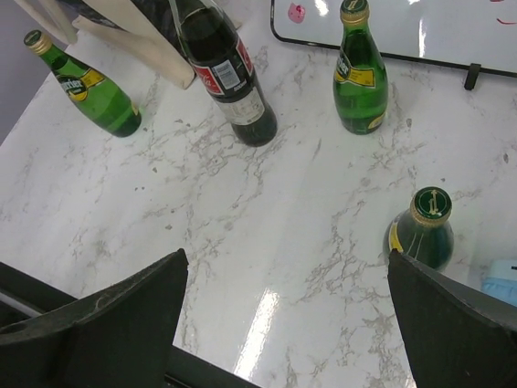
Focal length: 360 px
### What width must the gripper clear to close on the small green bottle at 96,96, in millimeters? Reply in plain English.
The width of the small green bottle at 96,96 is 50 millimeters.

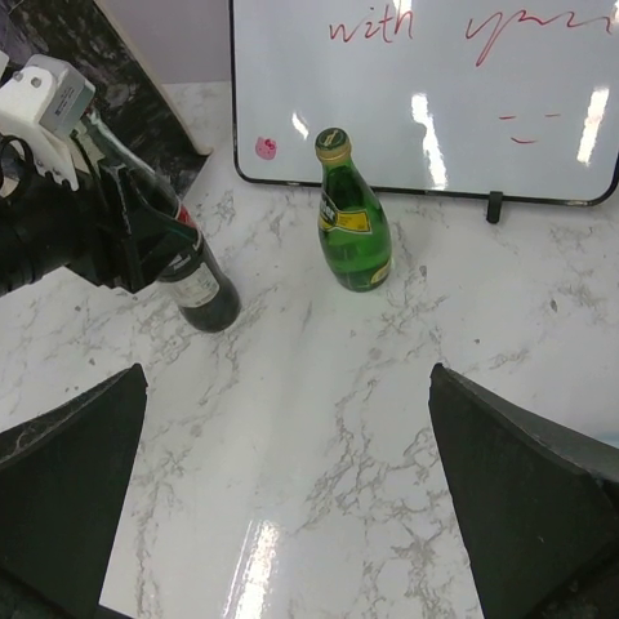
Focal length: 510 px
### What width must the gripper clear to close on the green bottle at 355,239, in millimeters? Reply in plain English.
The width of the green bottle at 355,239 is 55 millimeters.

